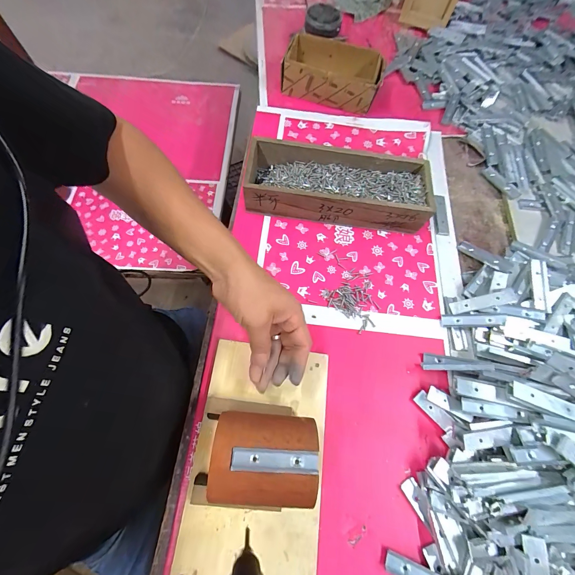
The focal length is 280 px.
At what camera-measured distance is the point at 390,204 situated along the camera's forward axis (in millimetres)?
404

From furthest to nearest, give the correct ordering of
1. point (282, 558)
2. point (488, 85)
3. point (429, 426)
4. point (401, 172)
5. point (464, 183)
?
point (488, 85)
point (464, 183)
point (401, 172)
point (429, 426)
point (282, 558)

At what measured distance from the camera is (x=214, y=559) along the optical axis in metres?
0.282

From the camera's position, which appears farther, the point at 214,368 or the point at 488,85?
the point at 488,85

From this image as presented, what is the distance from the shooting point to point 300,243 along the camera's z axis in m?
0.440

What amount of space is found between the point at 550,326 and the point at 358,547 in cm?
36.7

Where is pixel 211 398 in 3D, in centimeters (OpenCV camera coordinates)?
(-8.8, 12.9, 32.5)

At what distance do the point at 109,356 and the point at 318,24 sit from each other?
2.376 feet

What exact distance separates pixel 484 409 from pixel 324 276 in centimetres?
25.7

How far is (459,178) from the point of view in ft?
1.708

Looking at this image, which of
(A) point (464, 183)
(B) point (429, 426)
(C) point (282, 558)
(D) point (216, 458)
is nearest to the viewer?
(D) point (216, 458)

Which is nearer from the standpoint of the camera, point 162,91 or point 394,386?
point 394,386

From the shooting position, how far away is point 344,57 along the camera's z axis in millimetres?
583

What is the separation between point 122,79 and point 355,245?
1.071m

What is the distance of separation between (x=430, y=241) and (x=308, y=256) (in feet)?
0.694

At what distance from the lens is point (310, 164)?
1.500ft

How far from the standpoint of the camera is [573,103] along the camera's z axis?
58.5cm

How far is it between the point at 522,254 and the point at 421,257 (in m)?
0.156

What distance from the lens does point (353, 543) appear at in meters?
0.303

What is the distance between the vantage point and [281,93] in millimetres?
580

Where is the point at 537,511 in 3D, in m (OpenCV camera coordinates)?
(0.242, 0.216, 0.270)

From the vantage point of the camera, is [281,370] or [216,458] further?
[281,370]

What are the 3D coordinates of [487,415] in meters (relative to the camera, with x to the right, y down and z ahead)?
(0.234, 0.150, 0.327)
